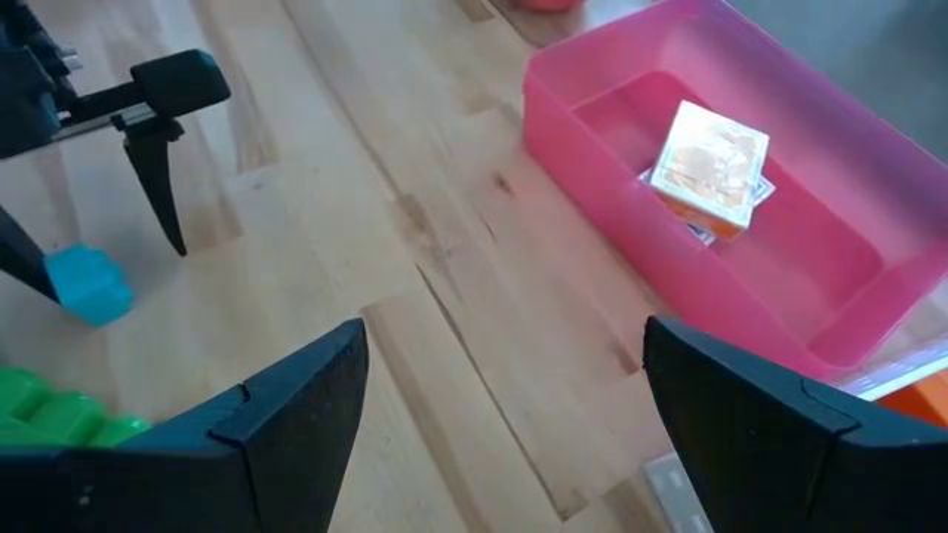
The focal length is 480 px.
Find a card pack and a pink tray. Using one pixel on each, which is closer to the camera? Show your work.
Card pack: at (714, 156), depth ≈ 32.1 cm
Pink tray: at (711, 282), depth ≈ 26.3 cm
Comparison: 26.3 < 32.1
Closer to the camera: pink tray
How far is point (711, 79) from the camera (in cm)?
39.7
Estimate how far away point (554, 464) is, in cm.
25.8
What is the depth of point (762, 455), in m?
0.071
